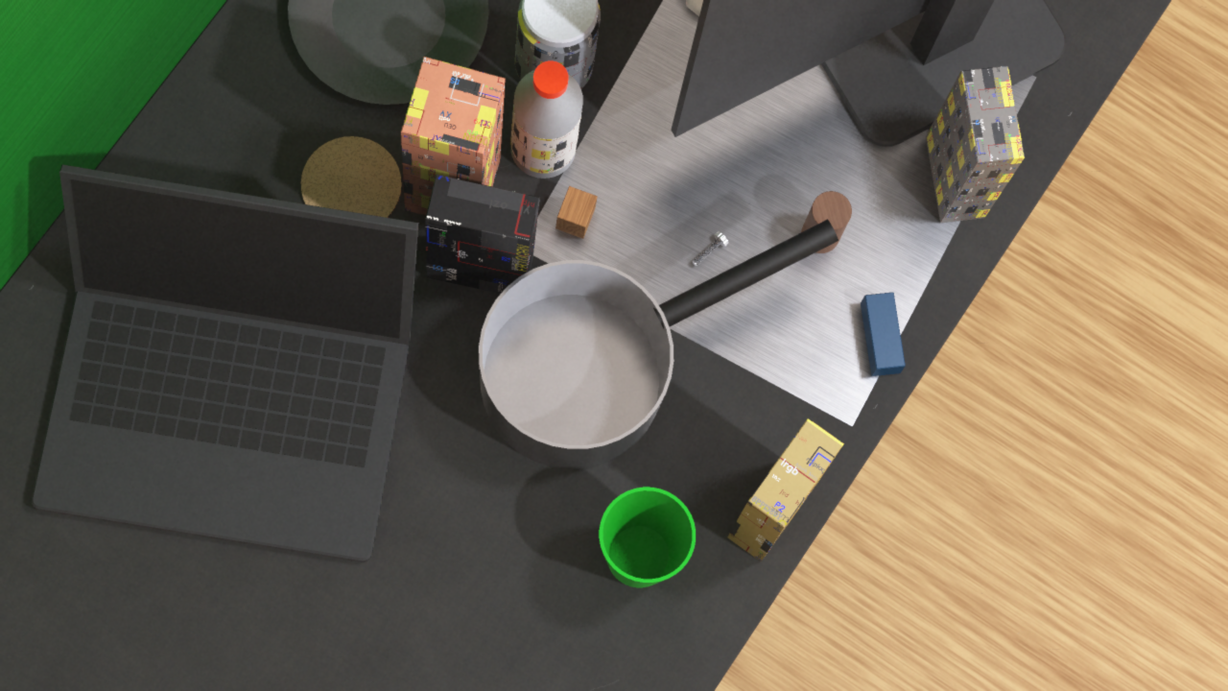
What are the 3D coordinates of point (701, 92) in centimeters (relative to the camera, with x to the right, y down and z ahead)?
(7.6, -21.8, 223.5)

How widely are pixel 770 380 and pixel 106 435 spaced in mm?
596

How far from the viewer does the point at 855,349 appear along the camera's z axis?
2.370 metres

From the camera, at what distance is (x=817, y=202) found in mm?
2326

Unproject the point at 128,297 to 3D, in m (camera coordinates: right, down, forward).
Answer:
(-0.435, -0.043, 2.324)

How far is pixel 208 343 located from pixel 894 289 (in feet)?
2.056

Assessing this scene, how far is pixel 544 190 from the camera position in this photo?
2391 millimetres

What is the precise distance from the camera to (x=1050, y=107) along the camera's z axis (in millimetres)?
2443

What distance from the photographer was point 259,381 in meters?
2.315

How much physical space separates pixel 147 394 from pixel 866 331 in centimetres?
65.0

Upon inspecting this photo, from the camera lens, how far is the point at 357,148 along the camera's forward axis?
7.827 feet

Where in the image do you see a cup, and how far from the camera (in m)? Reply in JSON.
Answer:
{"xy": [647, 536], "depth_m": 2.310}

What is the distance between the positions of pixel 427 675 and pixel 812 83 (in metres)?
0.660

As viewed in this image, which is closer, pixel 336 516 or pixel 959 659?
pixel 336 516

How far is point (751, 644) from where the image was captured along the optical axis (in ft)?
10.394

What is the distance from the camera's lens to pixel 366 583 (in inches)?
90.05

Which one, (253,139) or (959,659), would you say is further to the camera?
(959,659)

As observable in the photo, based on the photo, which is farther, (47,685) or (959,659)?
(959,659)

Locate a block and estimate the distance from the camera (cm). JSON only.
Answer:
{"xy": [576, 212], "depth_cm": 234.9}
